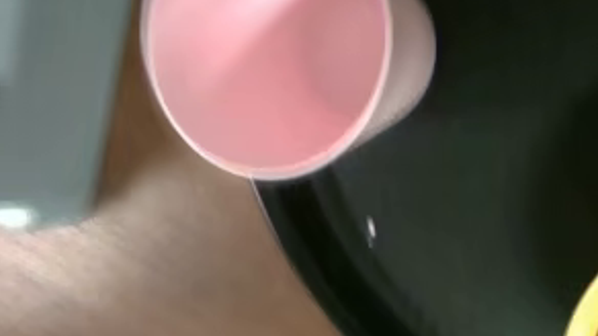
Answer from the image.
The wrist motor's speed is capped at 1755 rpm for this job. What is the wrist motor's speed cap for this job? 1755 rpm
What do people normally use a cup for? A cup is normally used for holding drinks.
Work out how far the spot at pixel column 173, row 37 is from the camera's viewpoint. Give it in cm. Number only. 20.4
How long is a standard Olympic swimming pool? A standard Olympic swimming pool is 50 metres long.
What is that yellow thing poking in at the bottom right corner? It is the curved edge of a yellow object, mostly cut off by the frame.
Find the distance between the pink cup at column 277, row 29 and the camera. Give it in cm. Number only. 22.4
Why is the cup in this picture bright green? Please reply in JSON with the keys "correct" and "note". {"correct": false, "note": "The cup is pink, not bright green."}
